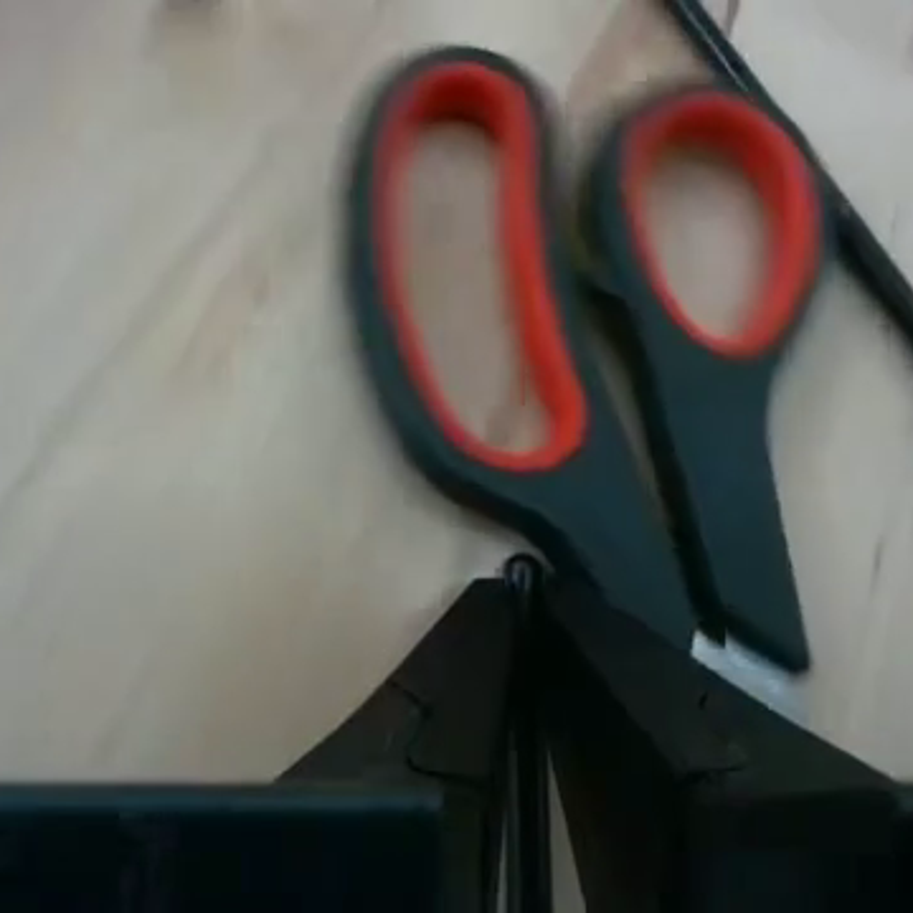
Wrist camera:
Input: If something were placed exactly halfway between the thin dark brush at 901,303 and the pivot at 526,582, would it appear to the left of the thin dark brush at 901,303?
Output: yes
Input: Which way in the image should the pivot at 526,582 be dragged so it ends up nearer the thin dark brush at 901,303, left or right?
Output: right
